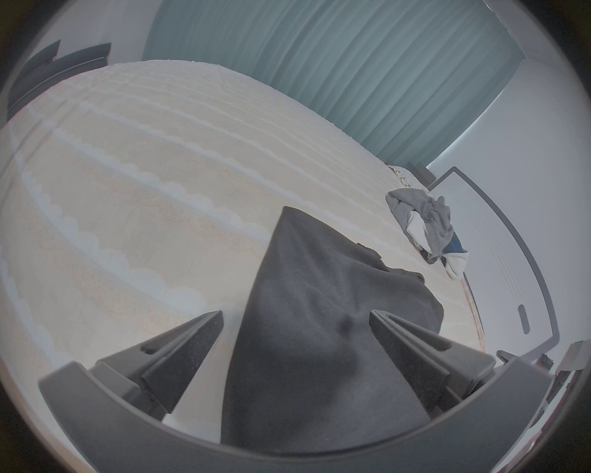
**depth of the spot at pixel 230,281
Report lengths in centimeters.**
10.6 cm.

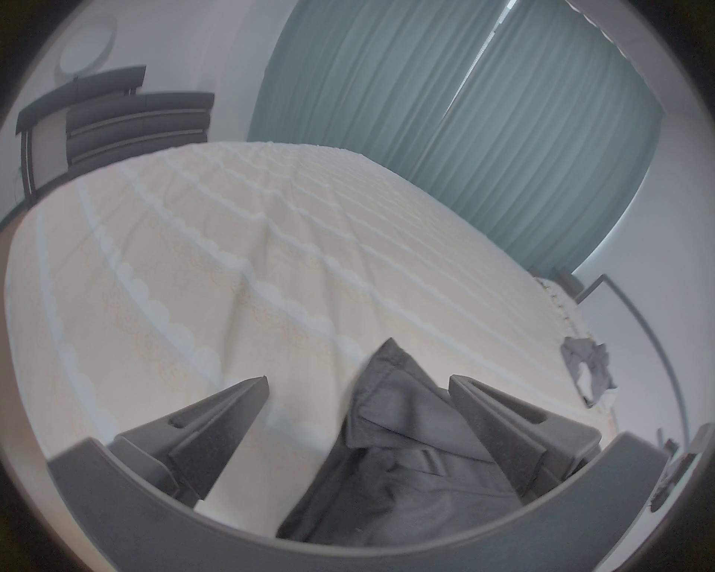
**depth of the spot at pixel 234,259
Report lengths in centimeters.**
15.5 cm.

